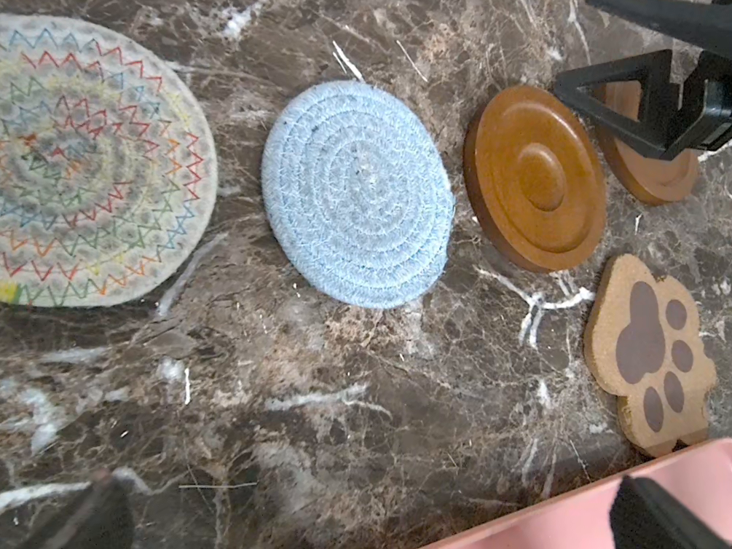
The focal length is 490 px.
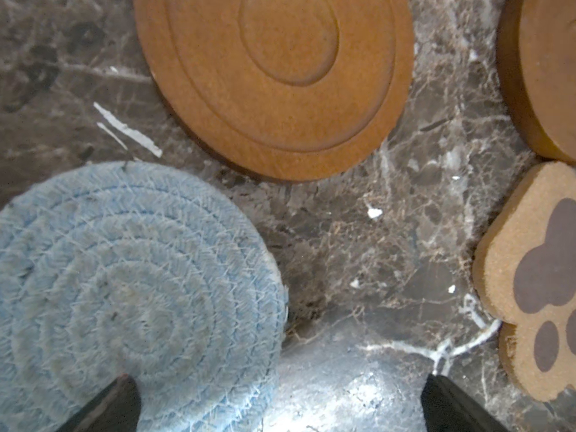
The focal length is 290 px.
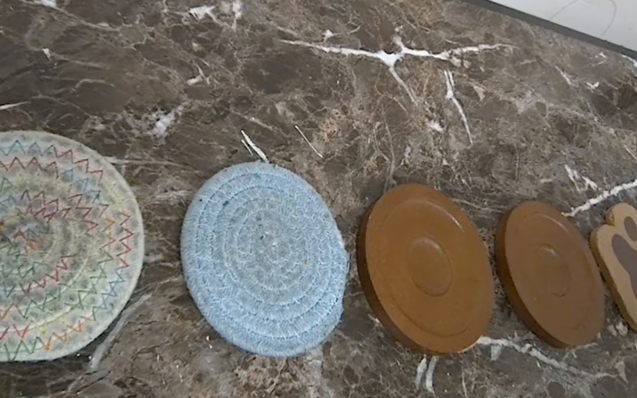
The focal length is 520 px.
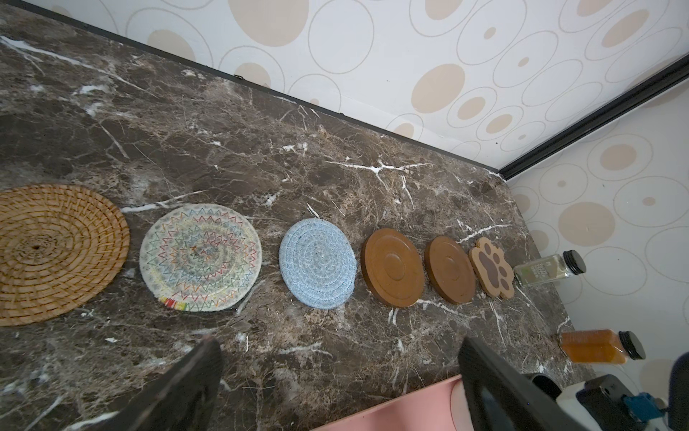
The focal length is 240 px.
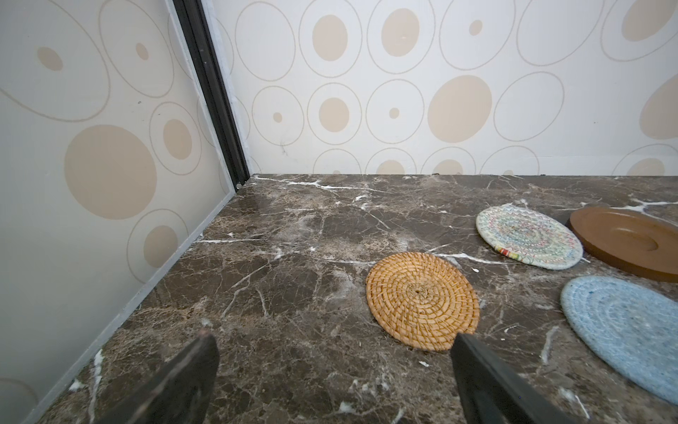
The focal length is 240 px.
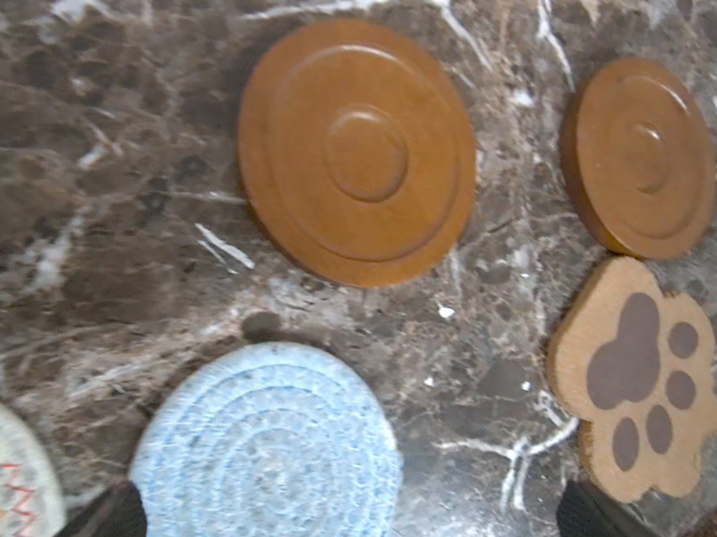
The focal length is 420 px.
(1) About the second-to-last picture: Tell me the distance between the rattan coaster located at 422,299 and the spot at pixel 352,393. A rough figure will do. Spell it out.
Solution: Ten centimetres.
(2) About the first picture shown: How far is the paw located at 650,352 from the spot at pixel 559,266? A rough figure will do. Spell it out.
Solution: Nine centimetres.
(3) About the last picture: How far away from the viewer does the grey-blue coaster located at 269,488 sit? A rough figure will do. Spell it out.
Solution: Sixteen centimetres.
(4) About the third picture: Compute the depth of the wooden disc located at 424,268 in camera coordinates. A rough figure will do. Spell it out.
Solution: Thirty-six centimetres.
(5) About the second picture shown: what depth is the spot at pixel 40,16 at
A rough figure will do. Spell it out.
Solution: Ten centimetres.
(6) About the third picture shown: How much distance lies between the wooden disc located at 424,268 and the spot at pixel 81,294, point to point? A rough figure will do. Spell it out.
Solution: Twenty-one centimetres.
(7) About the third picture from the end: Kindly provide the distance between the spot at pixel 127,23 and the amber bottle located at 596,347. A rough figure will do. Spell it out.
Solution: Eighty-nine centimetres.
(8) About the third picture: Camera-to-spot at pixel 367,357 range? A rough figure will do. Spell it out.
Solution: Thirty-two centimetres.
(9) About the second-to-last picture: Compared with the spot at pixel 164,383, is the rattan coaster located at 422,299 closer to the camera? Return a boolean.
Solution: False
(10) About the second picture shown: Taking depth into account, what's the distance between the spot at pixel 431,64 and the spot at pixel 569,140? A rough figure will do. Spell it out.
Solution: Nine centimetres.
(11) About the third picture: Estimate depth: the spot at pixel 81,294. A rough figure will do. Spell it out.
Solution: Twenty-five centimetres.
